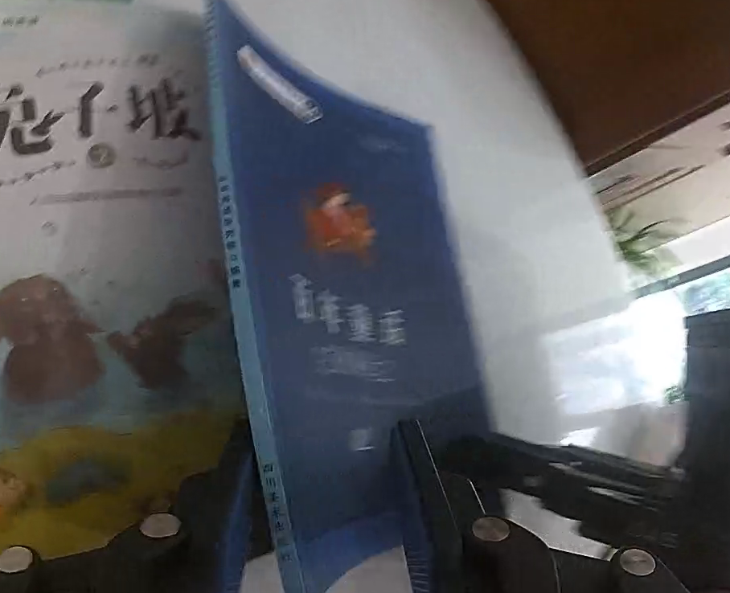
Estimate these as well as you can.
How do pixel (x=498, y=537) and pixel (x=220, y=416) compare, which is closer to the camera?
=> Pixel (x=498, y=537)
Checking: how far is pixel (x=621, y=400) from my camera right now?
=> Around 35.0 cm
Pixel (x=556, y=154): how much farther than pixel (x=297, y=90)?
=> Around 21.0 cm
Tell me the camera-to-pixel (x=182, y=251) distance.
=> Around 15.4 cm
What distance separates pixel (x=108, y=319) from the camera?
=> Around 13.2 cm
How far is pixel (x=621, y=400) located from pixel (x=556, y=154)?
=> Around 21.3 cm
